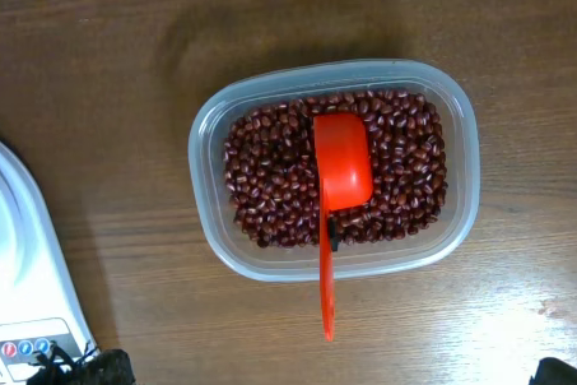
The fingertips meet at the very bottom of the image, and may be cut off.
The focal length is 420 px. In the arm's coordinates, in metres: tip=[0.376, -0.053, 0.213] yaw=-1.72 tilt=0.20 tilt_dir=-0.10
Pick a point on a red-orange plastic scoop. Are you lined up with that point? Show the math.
Red-orange plastic scoop: at (341, 143)
Where the gripper would land: (340, 220)
Gap right in the picture ≈ 0.001 m
Gap up in the picture ≈ 0.048 m
Picture right, in the arm's axes = (cos(yaw), sin(yaw)) = (cos(-1.72), sin(-1.72)) = (-0.149, -0.989)
Picture up, in the arm's axes = (-sin(yaw), cos(yaw)) = (0.989, -0.149)
Move = gap right · picture right + gap up · picture up = 0.001 · (-0.149, -0.989) + 0.048 · (0.989, -0.149) = (0.047, -0.008) m
Goal = tip + move = (0.376, -0.053) + (0.047, -0.008) = (0.423, -0.061) m
Length of the move = √(0.047² + (-0.008)²) = 0.048 m
Lined up (within 0.02 m)? 0.048 ≥ 0.02, so no
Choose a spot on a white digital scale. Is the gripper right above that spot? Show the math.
White digital scale: at (7, 312)
Where the gripper would land: (340, 220)
Gap right in the picture ≈ -0.257 m
Gap up in the picture ≈ -0.083 m
Picture right, in the arm's axes = (cos(yaw), sin(yaw)) = (cos(-1.72), sin(-1.72)) = (-0.149, -0.989)
Picture up, in the arm's axes = (-sin(yaw), cos(yaw)) = (0.989, -0.149)
Move = gap right · picture right + gap up · picture up = -0.257 · (-0.149, -0.989) + (-0.083) · (0.989, -0.149) = (-0.044, 0.267) m
Goal = tip + move = (0.376, -0.053) + (-0.044, 0.267) = (0.332, 0.214) m
Length of the move = √((-0.044)² + 0.267²) = 0.271 m
Lined up (within 0.02 m)? 0.271 ≥ 0.02, so no
